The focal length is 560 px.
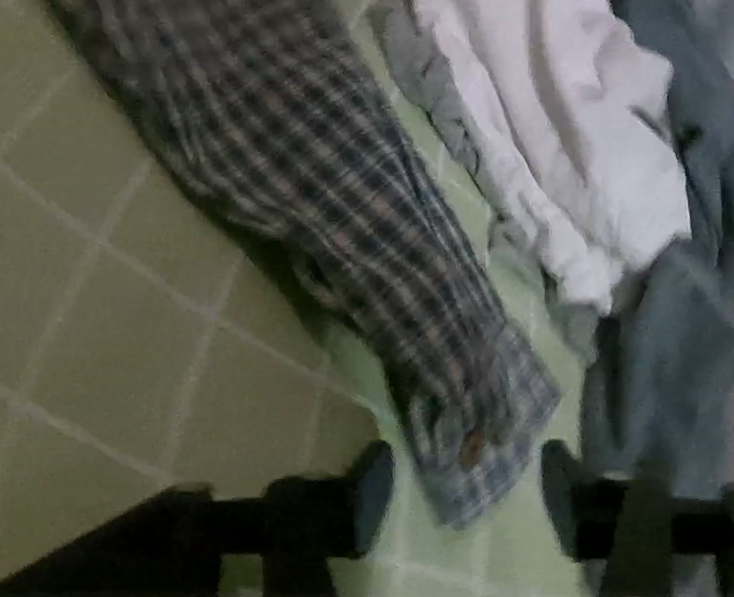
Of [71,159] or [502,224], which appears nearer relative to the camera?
[71,159]

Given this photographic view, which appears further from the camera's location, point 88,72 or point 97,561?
point 88,72

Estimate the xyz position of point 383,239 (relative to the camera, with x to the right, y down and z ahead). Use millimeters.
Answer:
(5, -18, 174)

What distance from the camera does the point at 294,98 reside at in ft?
0.568

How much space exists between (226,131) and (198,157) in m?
0.012

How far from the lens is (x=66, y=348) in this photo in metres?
0.115

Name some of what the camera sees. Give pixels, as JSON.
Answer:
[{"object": "buttoned cuff", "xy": [485, 440]}]

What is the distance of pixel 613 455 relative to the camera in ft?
0.824

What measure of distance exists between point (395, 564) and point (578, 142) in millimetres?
213

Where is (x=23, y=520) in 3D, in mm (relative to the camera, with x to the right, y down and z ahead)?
(-73, 44, 93)

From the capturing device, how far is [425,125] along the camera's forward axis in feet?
0.886

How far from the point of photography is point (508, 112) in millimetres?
280

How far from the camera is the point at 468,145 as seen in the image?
0.278m

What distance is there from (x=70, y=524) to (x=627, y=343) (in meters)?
0.263

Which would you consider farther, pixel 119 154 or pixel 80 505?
pixel 119 154

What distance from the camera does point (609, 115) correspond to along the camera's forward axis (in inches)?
10.13

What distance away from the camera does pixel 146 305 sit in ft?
0.440

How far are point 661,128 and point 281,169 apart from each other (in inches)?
8.67
